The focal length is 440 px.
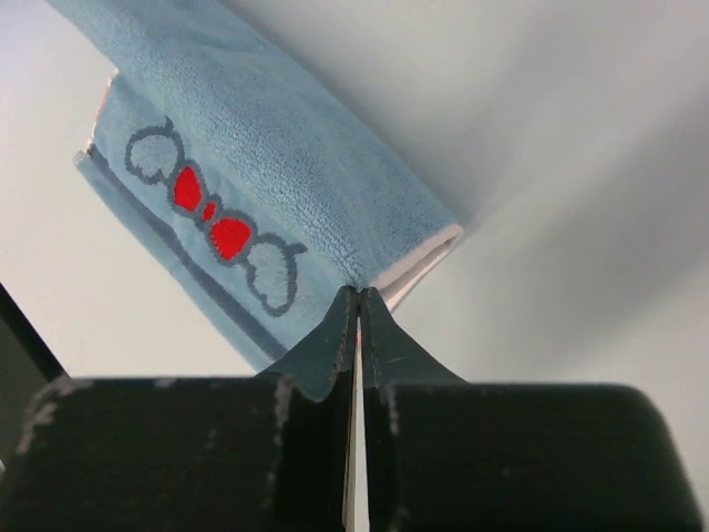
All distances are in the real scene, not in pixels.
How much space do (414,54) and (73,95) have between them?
27.6 centimetres

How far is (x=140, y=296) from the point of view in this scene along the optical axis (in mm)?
324

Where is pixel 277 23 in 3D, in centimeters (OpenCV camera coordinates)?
(-5.4, -14.9, 26.6)

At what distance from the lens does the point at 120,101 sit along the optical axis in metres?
0.285

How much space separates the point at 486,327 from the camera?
23.5 cm

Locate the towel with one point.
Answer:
[278,178]

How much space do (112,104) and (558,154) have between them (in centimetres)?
28.6

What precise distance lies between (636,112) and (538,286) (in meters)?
0.095

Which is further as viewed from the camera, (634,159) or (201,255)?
(201,255)

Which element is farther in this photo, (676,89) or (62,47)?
(62,47)

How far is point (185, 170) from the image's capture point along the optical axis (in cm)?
26.5

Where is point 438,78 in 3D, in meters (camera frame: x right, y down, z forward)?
(0.041, -0.101, 0.235)

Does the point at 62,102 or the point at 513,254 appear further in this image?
the point at 62,102

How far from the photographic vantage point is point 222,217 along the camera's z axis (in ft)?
0.848

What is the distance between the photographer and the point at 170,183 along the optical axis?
10.64 inches

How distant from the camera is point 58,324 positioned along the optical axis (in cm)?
36.2

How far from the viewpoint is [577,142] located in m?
0.213

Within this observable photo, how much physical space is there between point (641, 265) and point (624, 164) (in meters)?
0.050
